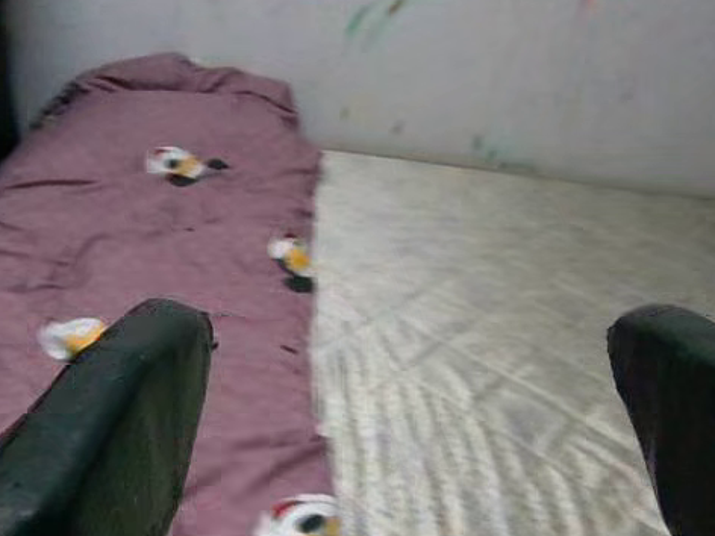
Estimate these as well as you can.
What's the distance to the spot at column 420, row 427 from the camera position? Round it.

67 cm.

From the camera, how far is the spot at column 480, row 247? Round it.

106 cm.

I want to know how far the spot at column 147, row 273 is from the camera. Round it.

80 cm.

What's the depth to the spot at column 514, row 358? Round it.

80 cm.

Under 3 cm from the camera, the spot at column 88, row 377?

No.

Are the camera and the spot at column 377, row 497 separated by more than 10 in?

Yes.

